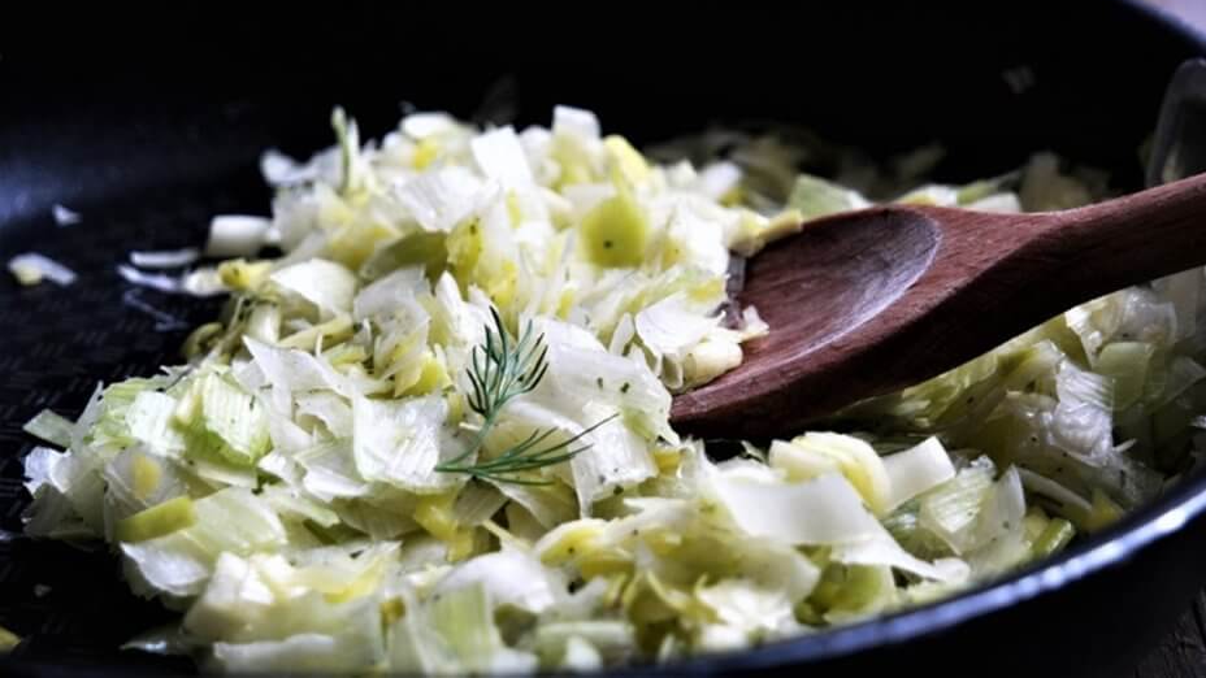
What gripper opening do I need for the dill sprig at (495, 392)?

About 2.7 centimetres.

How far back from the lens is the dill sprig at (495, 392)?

About 36.5 centimetres.

